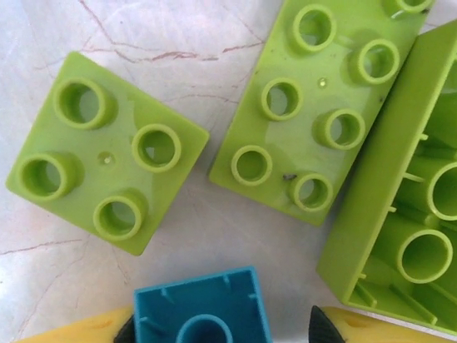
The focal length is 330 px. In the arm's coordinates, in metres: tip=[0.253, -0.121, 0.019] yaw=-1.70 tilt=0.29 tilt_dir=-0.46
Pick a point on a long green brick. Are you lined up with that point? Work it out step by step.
Long green brick: pixel (430, 200)
Where the gripper would land: (228, 324)
Error right in the picture ≈ 0.042 m
Error up in the picture ≈ 0.038 m
Picture right, in the arm's axes = (cos(yaw), sin(yaw)) = (cos(-1.70), sin(-1.70)) = (-0.129, -0.992)
Picture up, in the arm's axes = (-sin(yaw), cos(yaw)) = (0.992, -0.129)
Move = error right × picture right + error up × picture up = 0.042 × (-0.129, -0.992) + 0.038 × (0.992, -0.129) = (0.032, -0.047) m
Target = tip + move = (0.253, -0.121) + (0.032, -0.047) = (0.285, -0.168) m
Length of the move = √(0.032² + (-0.047)²) = 0.057 m
Lined up (within 0.02 m)? 0.057 ≥ 0.02, so no
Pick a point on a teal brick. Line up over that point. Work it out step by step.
Teal brick: pixel (206, 341)
Where the gripper would land: (228, 324)
Error right in the picture ≈ -0.007 m
Error up in the picture ≈ -0.002 m
Picture right, in the arm's axes = (cos(yaw), sin(yaw)) = (cos(-1.70), sin(-1.70)) = (-0.129, -0.992)
Picture up, in the arm's axes = (-sin(yaw), cos(yaw)) = (0.992, -0.129)
Move = error right × picture right + error up × picture up = -0.007 × (-0.129, -0.992) + (-0.002) × (0.992, -0.129) = (-0.001, 0.007) m
Target = tip + move = (0.253, -0.121) + (-0.001, 0.007) = (0.252, -0.114) m
Length of the move = √((-0.001)² + 0.007²) = 0.007 m
Lined up before the move (within 0.02 m)? 0.007 < 0.02, so yes
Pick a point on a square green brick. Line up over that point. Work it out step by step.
Square green brick: pixel (106, 162)
Where the gripper would land: (228, 324)
Error right in the picture ≈ -0.026 m
Error up in the picture ≈ 0.047 m
Picture right, in the arm's axes = (cos(yaw), sin(yaw)) = (cos(-1.70), sin(-1.70)) = (-0.129, -0.992)
Picture up, in the arm's axes = (-sin(yaw), cos(yaw)) = (0.992, -0.129)
Move = error right × picture right + error up × picture up = -0.026 × (-0.129, -0.992) + 0.047 × (0.992, -0.129) = (0.050, 0.020) m
Target = tip + move = (0.253, -0.121) + (0.050, 0.020) = (0.303, -0.101) m
Length of the move = √(0.050² + 0.020²) = 0.054 m
Lined up before the move (within 0.02 m)? 0.054 ≥ 0.02, so no
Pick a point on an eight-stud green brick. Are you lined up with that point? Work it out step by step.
Eight-stud green brick: pixel (322, 108)
Where the gripper would land: (228, 324)
Error right in the picture ≈ 0.022 m
Error up in the picture ≈ 0.058 m
Picture right, in the arm's axes = (cos(yaw), sin(yaw)) = (cos(-1.70), sin(-1.70)) = (-0.129, -0.992)
Picture up, in the arm's axes = (-sin(yaw), cos(yaw)) = (0.992, -0.129)
Move = error right × picture right + error up × picture up = 0.022 × (-0.129, -0.992) + 0.058 × (0.992, -0.129) = (0.055, -0.029) m
Target = tip + move = (0.253, -0.121) + (0.055, -0.029) = (0.308, -0.150) m
Length of the move = √(0.055² + (-0.029)²) = 0.062 m
Lined up (within 0.02 m)? 0.062 ≥ 0.02, so no
